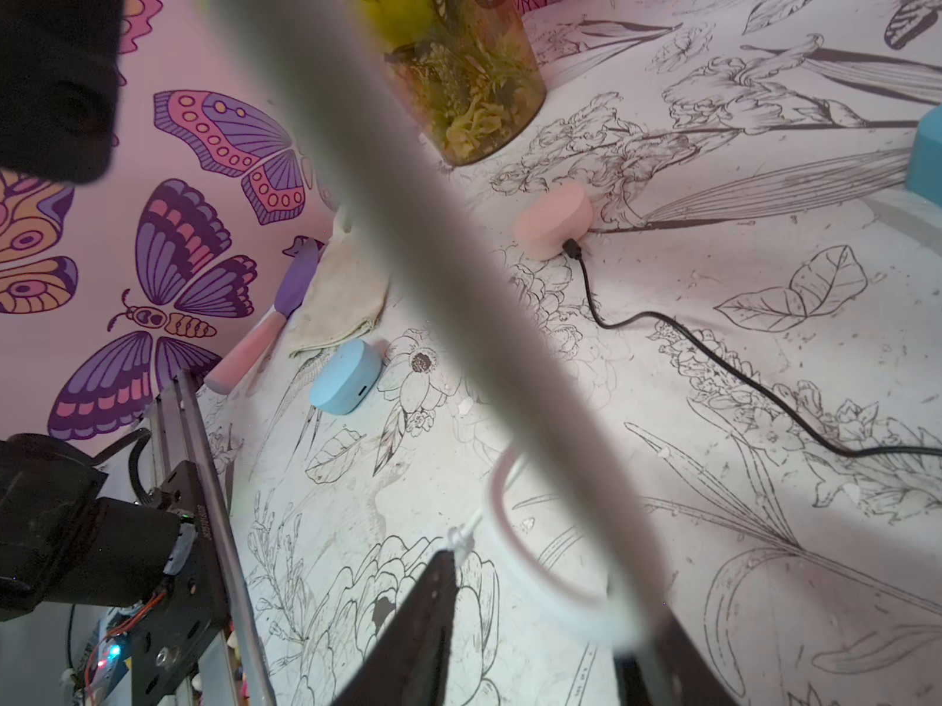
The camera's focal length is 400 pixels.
Q1. Would the small light-blue rounded case @ (341, 386) require a move to the left to line up with the stationary gripper?
A1. no

Q2. Direction in the image for moving the small light-blue rounded case @ (341, 386) to the pink charger? Answer up or down.
A2. up

Q3. Using the pink charger as the anchor, say whether the small light-blue rounded case @ (341, 386) is right or left of it in the image.
A3. left

Q4. Would the fingertips move past the small light-blue rounded case @ (341, 386) with the gripper advancing 8 centimeters?
A4. no

